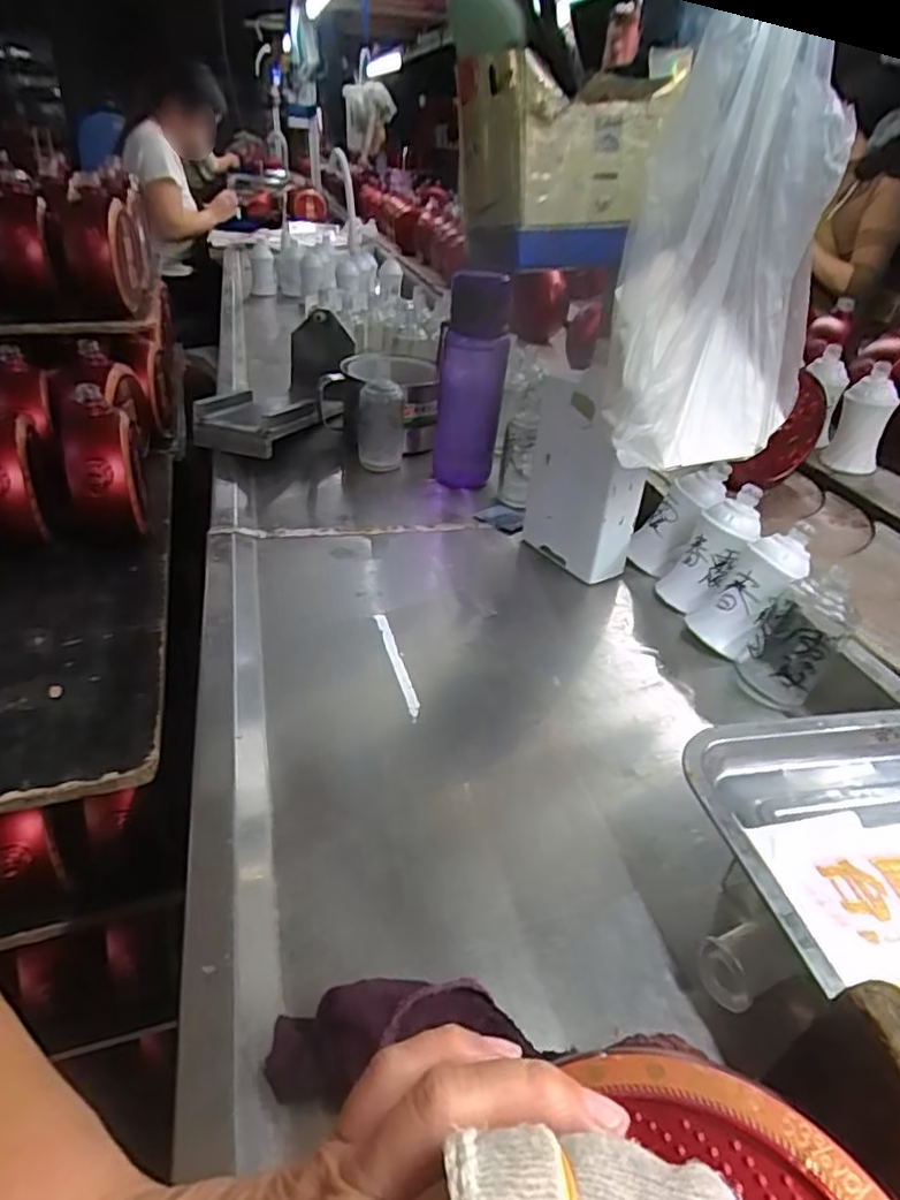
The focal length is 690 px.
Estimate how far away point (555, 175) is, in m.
0.498
